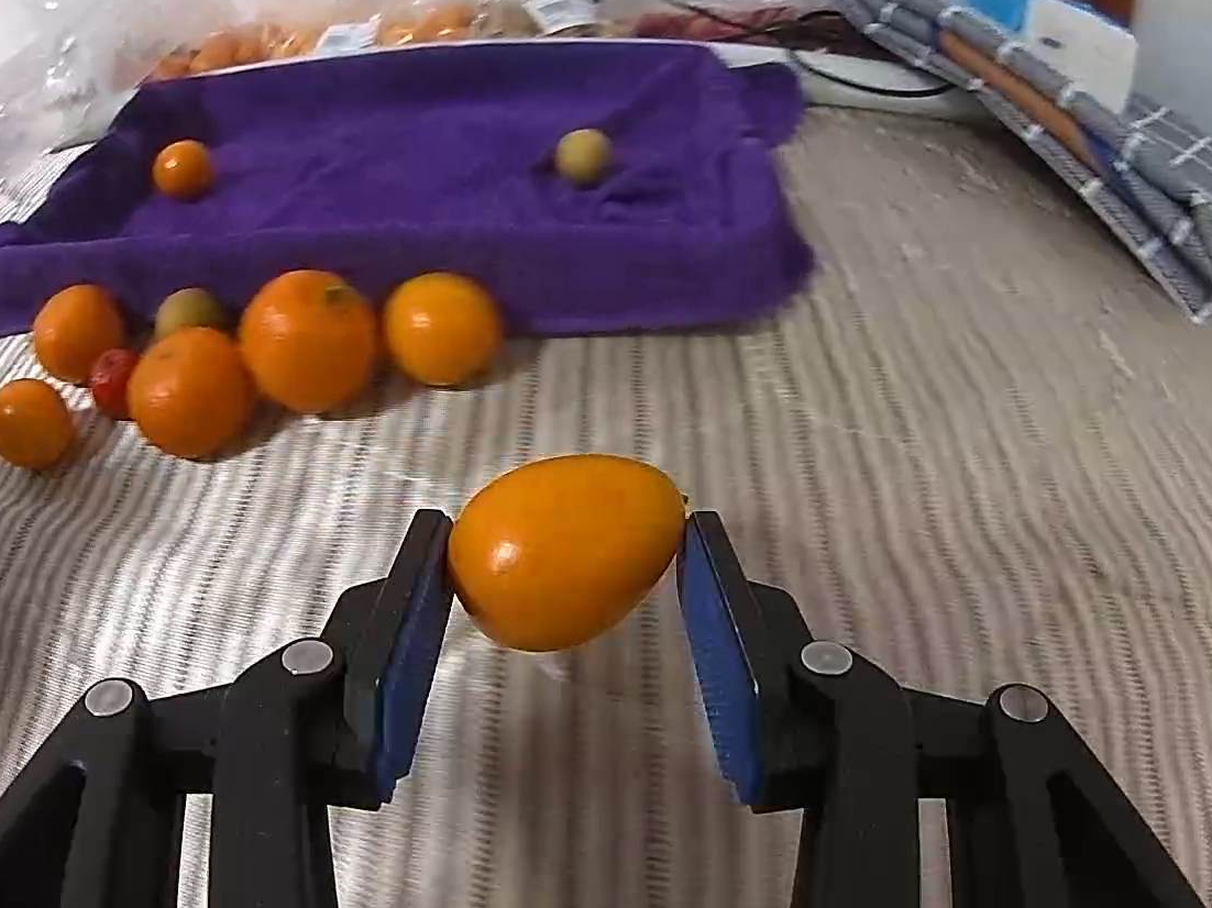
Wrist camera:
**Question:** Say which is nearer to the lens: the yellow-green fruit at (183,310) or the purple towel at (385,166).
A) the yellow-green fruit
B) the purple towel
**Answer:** A)

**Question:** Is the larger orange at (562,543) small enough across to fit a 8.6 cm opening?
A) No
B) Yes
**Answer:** B)

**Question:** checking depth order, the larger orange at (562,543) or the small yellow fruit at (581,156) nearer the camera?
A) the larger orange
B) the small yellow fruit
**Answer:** A)

